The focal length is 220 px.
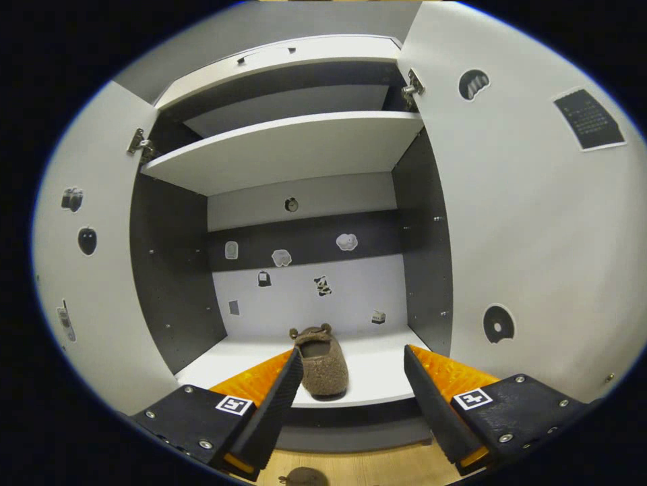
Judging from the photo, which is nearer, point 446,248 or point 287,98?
point 446,248

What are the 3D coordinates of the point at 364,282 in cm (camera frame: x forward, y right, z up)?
(55.2, 10.8, -11.8)

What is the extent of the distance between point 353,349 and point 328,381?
215 mm

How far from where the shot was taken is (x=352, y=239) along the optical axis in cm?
55.6

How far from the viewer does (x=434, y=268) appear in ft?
1.089

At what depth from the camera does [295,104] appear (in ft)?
1.423

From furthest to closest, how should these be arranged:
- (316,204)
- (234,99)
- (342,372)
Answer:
1. (316,204)
2. (234,99)
3. (342,372)

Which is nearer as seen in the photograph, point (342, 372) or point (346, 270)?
point (342, 372)

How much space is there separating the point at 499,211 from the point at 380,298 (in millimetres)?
456

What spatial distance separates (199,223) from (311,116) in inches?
17.26

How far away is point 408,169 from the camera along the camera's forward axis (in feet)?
1.317

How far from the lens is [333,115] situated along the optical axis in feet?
0.942

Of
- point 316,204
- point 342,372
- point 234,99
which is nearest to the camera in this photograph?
point 342,372

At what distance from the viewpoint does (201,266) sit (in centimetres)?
52.0

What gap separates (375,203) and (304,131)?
303 mm

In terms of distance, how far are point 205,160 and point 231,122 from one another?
21.6 centimetres

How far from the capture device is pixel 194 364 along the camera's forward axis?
0.361 metres

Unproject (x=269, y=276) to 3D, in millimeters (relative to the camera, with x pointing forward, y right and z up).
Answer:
(567, -148, -101)

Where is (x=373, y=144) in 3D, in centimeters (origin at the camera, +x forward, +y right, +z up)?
(37.8, 9.4, 22.3)

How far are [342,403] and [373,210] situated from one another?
0.499 meters

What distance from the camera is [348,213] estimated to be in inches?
21.98

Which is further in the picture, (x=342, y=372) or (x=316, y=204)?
(x=316, y=204)

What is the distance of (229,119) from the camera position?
444 millimetres
